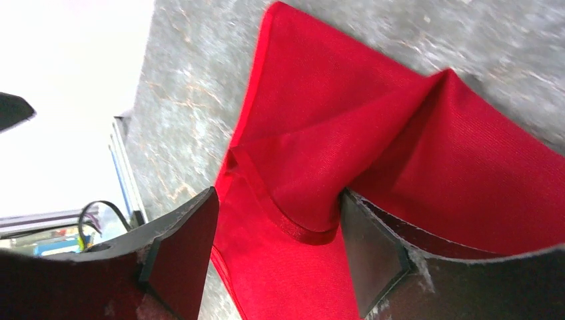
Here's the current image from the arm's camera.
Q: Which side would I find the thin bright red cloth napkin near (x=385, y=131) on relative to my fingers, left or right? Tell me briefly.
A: My answer: right.
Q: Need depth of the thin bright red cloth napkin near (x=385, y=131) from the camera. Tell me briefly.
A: Around 5 inches.
